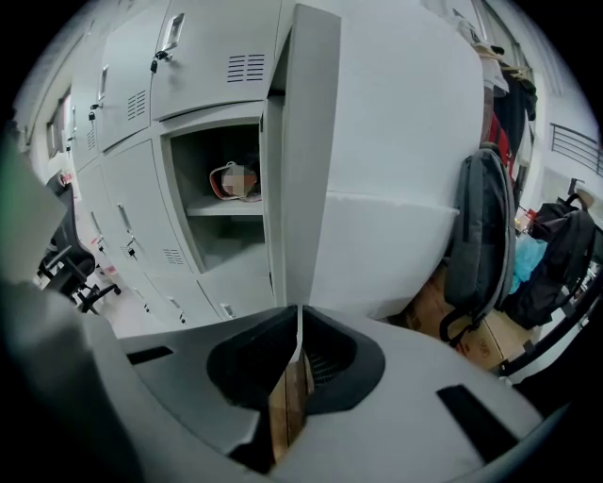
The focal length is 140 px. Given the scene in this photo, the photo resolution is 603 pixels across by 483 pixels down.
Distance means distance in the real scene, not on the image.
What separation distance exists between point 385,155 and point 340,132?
0.095m

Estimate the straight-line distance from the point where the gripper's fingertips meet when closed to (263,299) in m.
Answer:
0.459

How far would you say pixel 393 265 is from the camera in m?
0.337

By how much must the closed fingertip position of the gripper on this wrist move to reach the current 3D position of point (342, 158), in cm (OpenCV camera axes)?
(7.8, -19.6, 11.6)

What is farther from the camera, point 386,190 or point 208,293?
point 208,293

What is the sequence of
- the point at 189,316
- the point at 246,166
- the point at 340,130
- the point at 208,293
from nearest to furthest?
the point at 340,130 < the point at 246,166 < the point at 208,293 < the point at 189,316

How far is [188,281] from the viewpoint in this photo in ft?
1.436

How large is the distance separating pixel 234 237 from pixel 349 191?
0.525 metres

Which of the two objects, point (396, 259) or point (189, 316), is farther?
point (189, 316)

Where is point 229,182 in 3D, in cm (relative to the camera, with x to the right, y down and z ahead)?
(-20.0, -15.8, 35.4)

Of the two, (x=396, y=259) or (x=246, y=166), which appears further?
(x=246, y=166)

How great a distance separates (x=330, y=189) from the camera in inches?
9.81

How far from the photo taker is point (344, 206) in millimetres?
242

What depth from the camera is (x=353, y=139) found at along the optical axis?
8.10 inches

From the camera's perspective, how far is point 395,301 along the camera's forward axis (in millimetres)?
457

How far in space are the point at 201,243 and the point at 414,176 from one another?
625 millimetres

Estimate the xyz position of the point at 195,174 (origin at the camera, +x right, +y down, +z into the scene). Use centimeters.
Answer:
(-34.5, -21.4, 37.5)

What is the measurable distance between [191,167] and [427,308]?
3.110 feet

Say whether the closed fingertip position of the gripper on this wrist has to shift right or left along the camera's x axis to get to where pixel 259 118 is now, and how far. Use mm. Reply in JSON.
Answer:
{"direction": "left", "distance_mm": 72}

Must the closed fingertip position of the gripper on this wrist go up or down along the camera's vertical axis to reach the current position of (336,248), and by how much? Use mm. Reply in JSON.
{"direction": "up", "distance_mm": 34}

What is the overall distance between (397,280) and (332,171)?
0.372 meters

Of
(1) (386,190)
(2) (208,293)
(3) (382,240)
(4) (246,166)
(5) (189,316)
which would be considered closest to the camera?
(1) (386,190)

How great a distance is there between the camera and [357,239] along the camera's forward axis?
28.2cm

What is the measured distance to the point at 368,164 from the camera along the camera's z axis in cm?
22.8

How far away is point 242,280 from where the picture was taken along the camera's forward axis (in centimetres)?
44.5

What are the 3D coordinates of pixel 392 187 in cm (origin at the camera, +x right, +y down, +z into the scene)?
(18.5, -10.7, 25.1)

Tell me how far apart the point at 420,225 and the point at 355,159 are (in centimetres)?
21.6
